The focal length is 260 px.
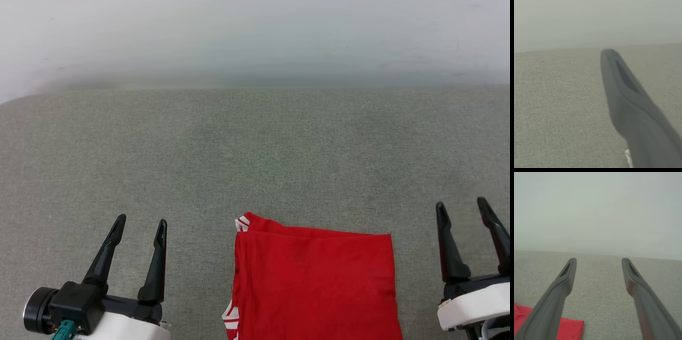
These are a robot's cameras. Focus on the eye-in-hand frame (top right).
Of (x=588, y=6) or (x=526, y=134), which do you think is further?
(x=588, y=6)

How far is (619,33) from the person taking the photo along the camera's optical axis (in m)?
0.72

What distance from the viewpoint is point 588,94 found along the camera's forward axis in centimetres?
37.2

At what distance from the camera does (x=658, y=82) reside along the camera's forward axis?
0.42 metres

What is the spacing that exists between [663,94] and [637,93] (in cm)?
31.4

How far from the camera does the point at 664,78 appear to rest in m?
0.43

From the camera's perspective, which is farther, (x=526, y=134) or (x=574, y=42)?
(x=574, y=42)

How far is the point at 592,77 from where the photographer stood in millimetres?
411

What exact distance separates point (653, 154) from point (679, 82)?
367mm

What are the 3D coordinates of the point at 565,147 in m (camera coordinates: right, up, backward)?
(-0.036, -0.067, -0.290)

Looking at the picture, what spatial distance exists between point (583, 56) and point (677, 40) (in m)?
0.41

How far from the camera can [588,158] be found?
0.28 meters

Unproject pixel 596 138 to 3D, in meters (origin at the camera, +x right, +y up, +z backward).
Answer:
(-0.003, -0.059, -0.307)

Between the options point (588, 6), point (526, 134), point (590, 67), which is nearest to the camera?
point (526, 134)

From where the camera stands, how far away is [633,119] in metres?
0.08

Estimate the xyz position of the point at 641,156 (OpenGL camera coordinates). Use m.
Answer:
(0.011, -0.019, -0.076)

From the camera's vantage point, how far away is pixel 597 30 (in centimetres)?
69.3

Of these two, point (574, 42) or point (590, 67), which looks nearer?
point (590, 67)

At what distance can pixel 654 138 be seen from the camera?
0.07 m

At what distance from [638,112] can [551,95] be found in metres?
0.29

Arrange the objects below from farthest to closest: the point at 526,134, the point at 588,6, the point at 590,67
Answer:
the point at 588,6 > the point at 590,67 > the point at 526,134

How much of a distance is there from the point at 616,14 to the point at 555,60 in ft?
0.97

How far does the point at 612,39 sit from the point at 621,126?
25.53 inches
